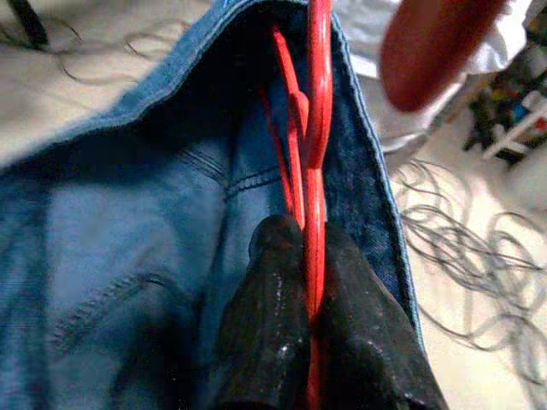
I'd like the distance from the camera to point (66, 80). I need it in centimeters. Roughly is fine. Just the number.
92

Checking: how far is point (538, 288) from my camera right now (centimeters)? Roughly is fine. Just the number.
97

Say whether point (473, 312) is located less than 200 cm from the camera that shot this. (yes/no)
yes

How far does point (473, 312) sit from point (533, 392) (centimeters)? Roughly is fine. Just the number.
20

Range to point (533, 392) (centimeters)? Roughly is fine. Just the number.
80

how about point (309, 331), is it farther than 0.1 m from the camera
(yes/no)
no

